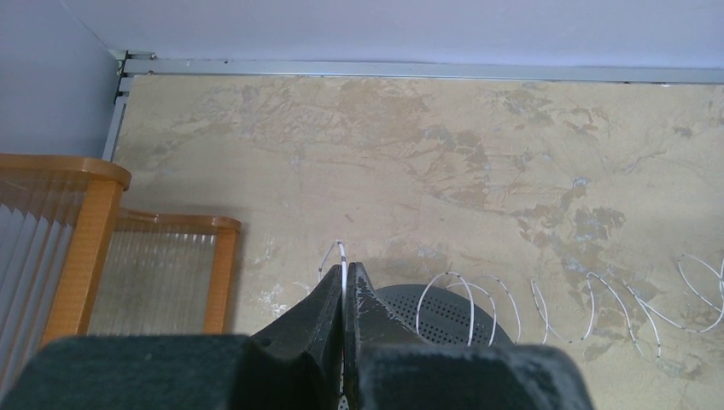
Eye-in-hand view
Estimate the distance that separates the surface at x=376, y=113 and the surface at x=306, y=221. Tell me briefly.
Measured in 3D, the distance from the surface at x=376, y=113 to the surface at x=306, y=221 is 16.1 centimetres.

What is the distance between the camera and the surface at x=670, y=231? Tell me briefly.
From the lens, the surface at x=670, y=231 is about 41.7 centimetres away.

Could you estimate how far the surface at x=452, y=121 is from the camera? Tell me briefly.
The distance from the camera to the surface at x=452, y=121 is 45.6 centimetres.

